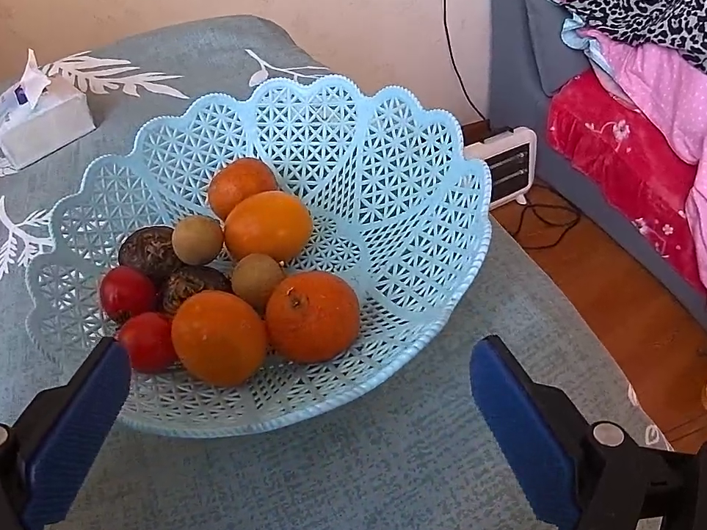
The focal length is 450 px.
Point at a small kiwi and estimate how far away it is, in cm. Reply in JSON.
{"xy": [197, 239], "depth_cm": 21.1}
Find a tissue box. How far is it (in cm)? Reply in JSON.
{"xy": [29, 130], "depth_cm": 35.8}
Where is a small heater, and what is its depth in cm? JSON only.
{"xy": [511, 153], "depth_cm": 120.7}
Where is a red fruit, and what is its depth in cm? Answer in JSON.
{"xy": [144, 335], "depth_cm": 17.5}
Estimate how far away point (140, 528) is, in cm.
13.7
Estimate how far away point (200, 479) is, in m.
0.15
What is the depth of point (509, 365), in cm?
8.9
